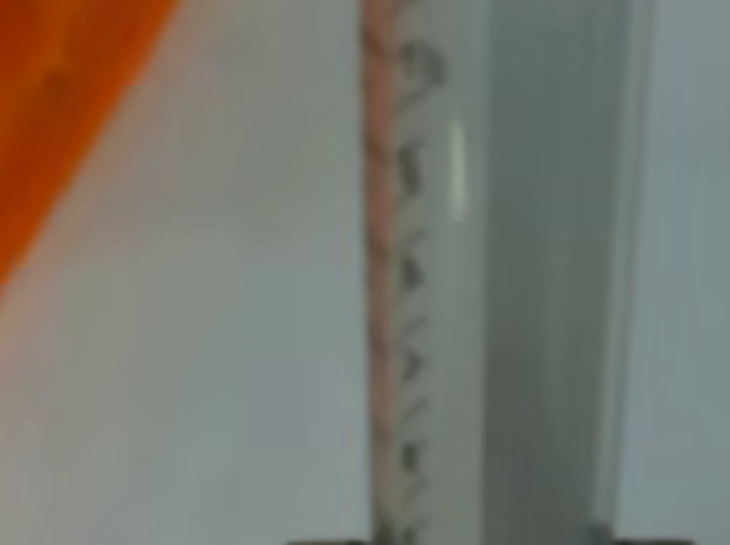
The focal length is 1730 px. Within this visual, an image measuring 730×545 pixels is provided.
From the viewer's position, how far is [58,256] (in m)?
0.32

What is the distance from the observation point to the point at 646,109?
0.33 meters

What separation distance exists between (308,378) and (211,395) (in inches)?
0.70

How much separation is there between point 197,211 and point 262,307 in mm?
22

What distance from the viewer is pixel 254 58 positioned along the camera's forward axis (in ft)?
1.07

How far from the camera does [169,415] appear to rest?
318 millimetres

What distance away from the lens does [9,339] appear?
1.050 feet

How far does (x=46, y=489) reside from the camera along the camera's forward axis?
0.32 m

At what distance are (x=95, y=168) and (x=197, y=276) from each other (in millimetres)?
28

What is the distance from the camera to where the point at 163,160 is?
324mm

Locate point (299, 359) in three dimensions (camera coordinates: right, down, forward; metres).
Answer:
(-0.012, 0.016, 0.319)

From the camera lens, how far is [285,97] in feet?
1.07

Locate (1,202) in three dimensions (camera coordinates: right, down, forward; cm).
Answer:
(-6.0, -1.2, 29.0)

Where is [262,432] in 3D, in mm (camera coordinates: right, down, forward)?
(-19, 29, 318)

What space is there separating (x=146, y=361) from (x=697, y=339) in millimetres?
102

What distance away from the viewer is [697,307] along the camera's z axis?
321mm
